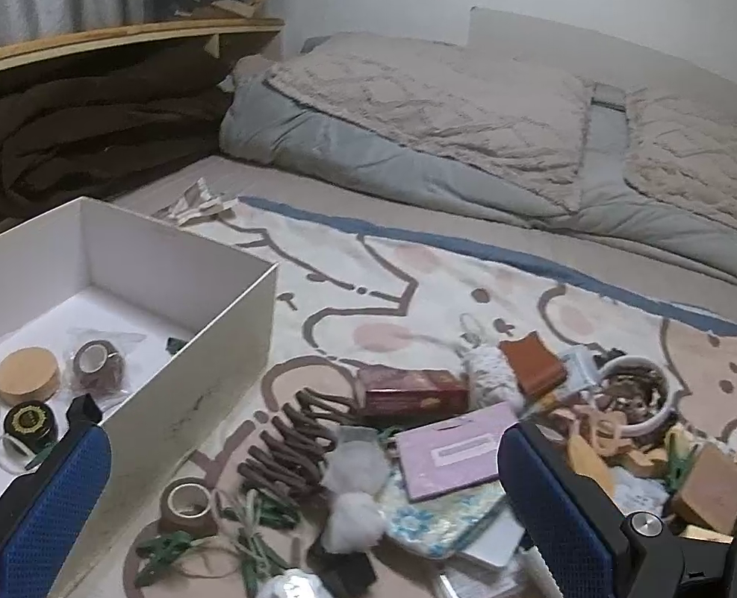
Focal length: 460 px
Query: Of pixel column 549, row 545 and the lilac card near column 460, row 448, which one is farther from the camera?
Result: The lilac card near column 460, row 448 is the farther one.
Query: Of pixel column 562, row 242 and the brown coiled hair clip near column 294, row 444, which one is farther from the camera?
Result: Pixel column 562, row 242 is the farther one.
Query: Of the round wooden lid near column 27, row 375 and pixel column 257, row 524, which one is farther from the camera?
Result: The round wooden lid near column 27, row 375 is the farther one.
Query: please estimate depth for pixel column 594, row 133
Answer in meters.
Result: About 0.958 m from the camera.
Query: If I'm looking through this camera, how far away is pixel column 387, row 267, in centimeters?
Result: It's 60.9 cm away.
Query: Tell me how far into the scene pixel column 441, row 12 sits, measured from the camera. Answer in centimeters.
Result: 109.3 cm, roughly.
